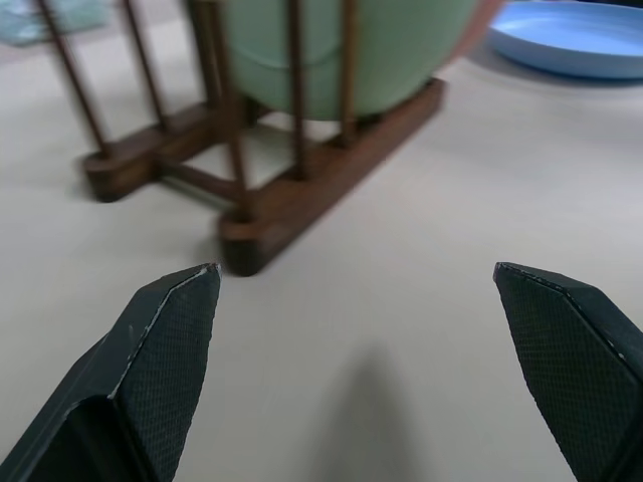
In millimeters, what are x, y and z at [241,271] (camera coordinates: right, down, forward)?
(-33, 12, 163)

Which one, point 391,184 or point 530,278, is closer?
point 530,278

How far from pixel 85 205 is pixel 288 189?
11.0cm

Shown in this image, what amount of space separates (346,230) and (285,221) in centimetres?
3.5

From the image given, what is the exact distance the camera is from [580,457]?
0.224 feet

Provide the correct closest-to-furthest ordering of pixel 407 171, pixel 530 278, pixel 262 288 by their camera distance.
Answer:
pixel 530 278 → pixel 262 288 → pixel 407 171

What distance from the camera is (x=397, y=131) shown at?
23.1 cm

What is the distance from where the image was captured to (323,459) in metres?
0.110

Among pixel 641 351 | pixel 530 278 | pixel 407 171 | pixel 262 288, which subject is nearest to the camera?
pixel 641 351

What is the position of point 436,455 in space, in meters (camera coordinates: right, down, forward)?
(0.033, 0.060, 0.111)

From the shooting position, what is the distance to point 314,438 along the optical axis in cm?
11.4

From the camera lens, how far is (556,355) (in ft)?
0.247

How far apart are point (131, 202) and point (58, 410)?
16.9 cm

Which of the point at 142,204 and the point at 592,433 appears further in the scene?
the point at 142,204

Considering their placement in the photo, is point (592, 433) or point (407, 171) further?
point (407, 171)

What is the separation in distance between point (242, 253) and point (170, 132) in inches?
4.27

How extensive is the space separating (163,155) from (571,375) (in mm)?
205

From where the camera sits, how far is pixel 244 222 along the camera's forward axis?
158 millimetres

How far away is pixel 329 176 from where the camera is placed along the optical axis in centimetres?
18.7

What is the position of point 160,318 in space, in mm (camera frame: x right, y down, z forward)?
(-28, 13, 69)

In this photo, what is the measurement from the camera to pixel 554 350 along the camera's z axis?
7.6 cm

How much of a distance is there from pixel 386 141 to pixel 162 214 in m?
0.126

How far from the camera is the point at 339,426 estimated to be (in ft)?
0.384
